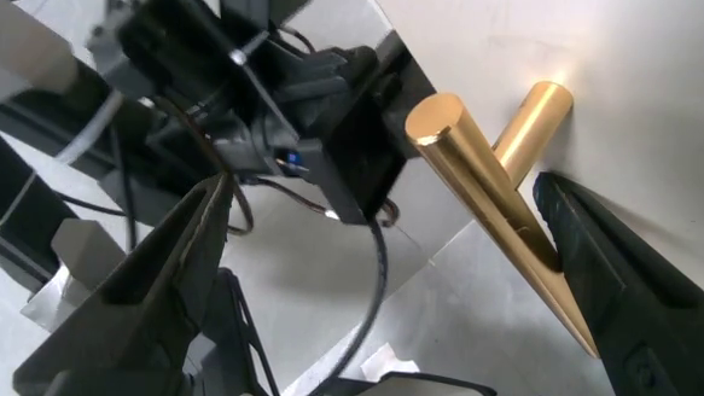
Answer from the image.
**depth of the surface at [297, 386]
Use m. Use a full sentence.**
Along the camera's viewing axis, the surface at [297, 386] is 0.963 meters out.

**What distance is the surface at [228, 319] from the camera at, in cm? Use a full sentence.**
From the viewpoint of this photo, the surface at [228, 319] is 57.8 centimeters away.

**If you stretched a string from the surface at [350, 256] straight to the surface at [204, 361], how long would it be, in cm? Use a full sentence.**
The estimated distance from the surface at [204, 361] to the surface at [350, 256] is 32.7 centimeters.

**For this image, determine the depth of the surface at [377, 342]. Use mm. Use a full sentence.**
In this image, the depth of the surface at [377, 342] is roughly 926 millimeters.

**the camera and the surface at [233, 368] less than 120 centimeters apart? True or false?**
true

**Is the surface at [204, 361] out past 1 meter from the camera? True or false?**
false

